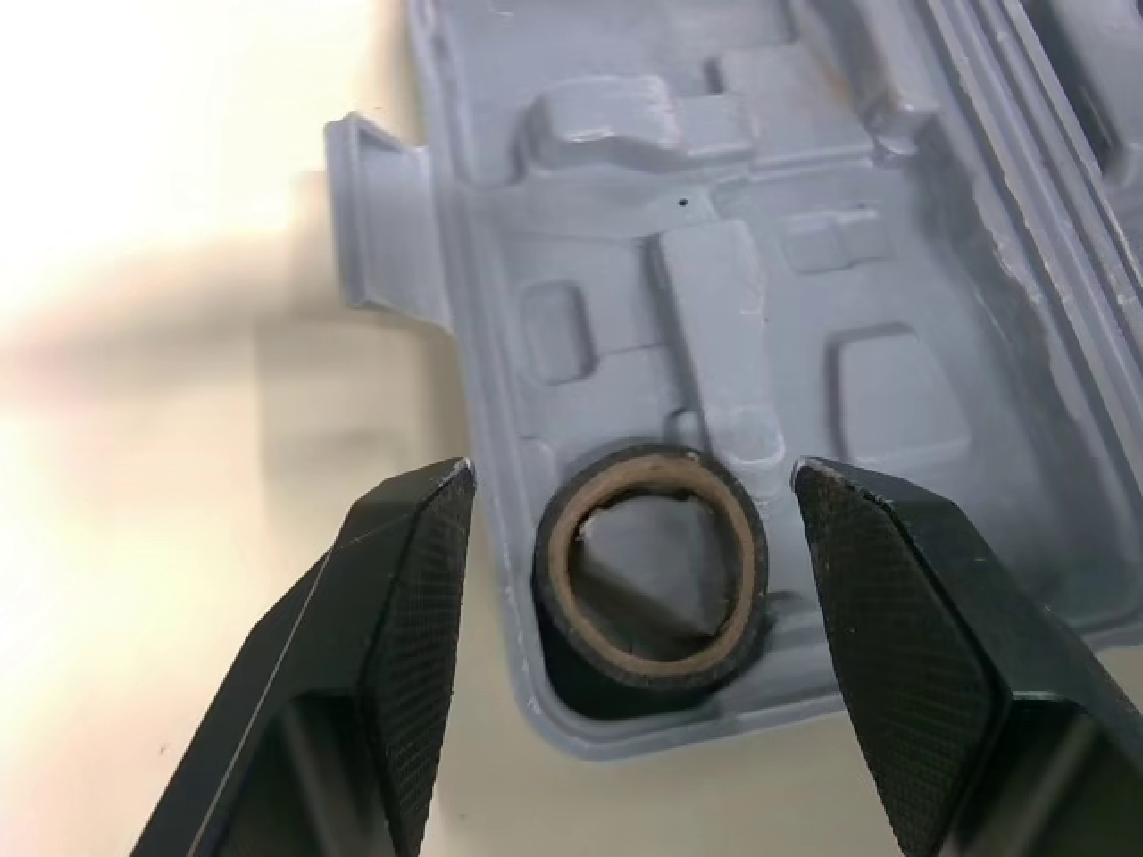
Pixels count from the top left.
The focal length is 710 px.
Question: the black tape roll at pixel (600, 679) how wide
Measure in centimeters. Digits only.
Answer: 4.1

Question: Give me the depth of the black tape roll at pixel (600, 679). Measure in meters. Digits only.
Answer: 0.119

